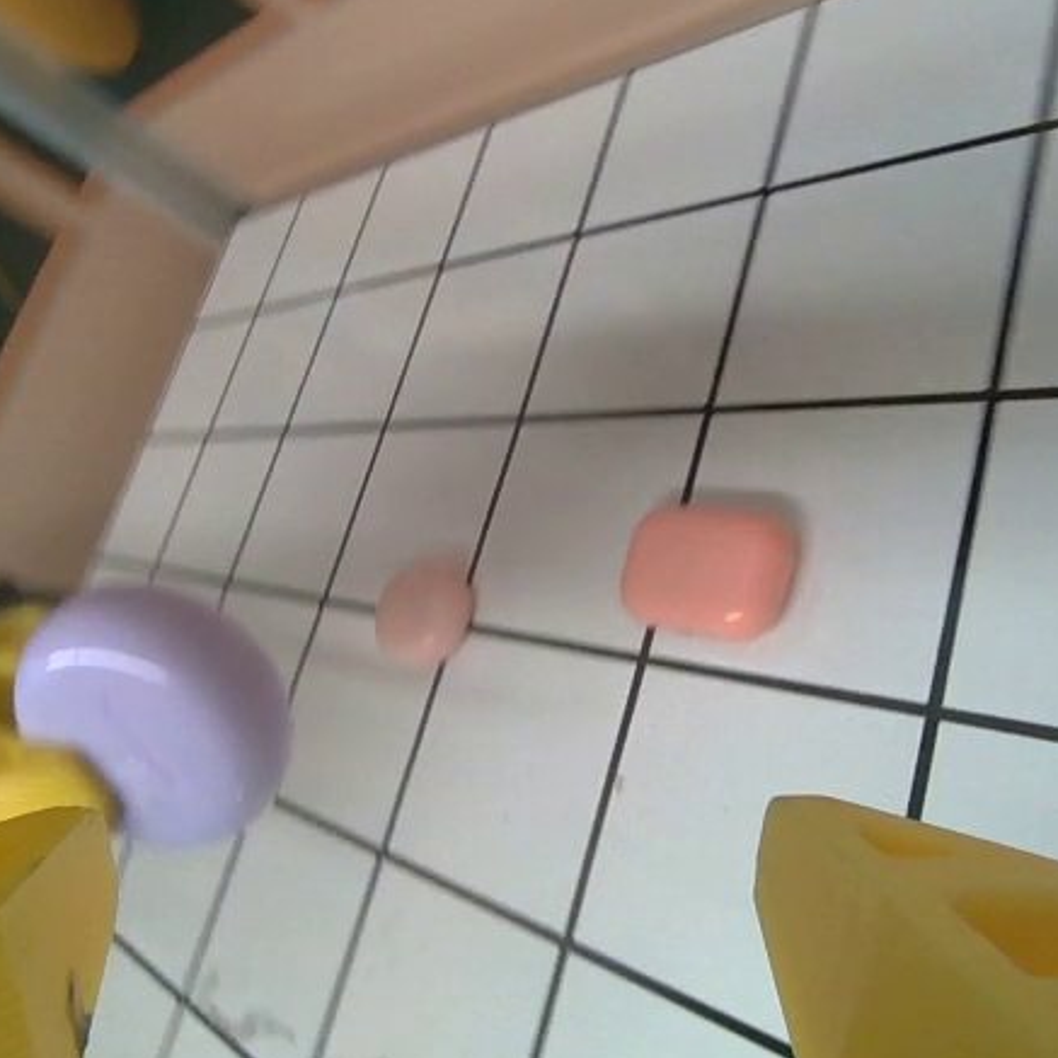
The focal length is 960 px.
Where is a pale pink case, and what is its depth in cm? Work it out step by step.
Position in the image: (424, 608)
Endpoints: (426, 558), (426, 664)
Apparent size = 664 − 558 = 106 px
Physical size ≈ 4.7 cm
Depth = focal length × physical size / apparent size = 960 × 4.7 / 106 = 42.6 cm
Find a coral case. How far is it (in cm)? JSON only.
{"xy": [710, 567], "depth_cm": 31.7}
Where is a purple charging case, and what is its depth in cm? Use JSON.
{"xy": [153, 715], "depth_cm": 15.0}
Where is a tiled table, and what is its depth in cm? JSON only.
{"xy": [899, 274], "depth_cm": 33.2}
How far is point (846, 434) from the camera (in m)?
0.323
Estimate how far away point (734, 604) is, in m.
0.307
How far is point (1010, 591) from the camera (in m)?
0.267
